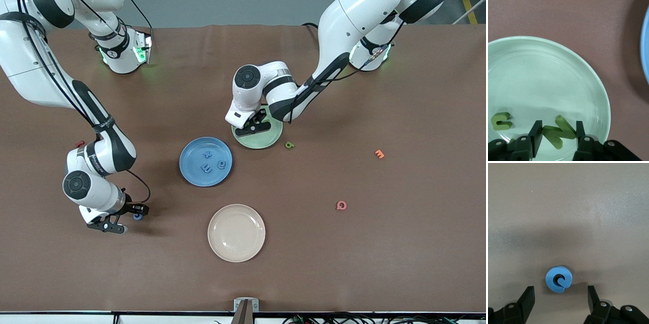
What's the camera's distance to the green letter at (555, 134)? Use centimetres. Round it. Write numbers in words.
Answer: Sixteen centimetres
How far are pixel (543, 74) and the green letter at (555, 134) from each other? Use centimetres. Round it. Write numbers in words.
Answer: Seven centimetres
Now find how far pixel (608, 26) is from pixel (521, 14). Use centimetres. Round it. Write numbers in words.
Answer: Ten centimetres
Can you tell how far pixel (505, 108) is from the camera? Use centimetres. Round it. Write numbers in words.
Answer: Eighteen centimetres
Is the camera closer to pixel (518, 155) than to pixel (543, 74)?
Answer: Yes
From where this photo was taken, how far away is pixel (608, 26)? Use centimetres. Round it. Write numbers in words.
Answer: Sixteen centimetres
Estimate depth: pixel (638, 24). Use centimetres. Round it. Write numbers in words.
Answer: Sixteen centimetres
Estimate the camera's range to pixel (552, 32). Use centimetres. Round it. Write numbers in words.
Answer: Sixteen centimetres
